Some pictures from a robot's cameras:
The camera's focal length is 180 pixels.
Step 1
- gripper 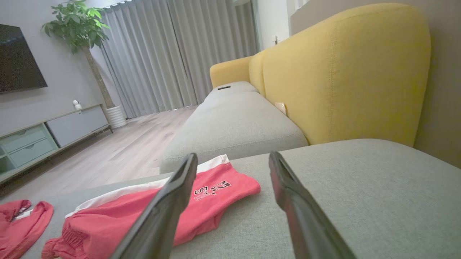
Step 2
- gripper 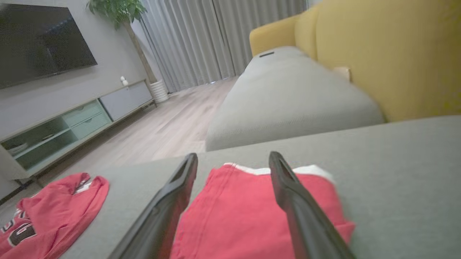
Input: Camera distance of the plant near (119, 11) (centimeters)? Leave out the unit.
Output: 264
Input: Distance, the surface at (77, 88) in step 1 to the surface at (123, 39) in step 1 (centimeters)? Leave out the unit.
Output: 129
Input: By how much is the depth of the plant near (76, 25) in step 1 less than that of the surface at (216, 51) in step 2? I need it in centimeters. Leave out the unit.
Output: 96
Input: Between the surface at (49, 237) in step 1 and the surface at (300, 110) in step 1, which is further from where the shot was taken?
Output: surface at (300, 110) in step 1
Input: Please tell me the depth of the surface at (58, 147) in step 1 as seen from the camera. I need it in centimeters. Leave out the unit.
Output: 194
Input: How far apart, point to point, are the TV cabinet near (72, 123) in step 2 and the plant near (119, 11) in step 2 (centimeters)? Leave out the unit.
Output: 201
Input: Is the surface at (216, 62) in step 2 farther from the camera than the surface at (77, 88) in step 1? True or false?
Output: true
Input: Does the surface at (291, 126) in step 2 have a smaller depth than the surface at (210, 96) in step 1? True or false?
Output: true
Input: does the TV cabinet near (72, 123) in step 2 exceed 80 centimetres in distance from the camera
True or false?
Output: true
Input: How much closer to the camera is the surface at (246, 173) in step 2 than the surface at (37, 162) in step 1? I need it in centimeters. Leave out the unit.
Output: 148
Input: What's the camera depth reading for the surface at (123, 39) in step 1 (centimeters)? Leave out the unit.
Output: 327
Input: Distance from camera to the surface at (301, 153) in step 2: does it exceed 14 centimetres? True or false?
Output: true
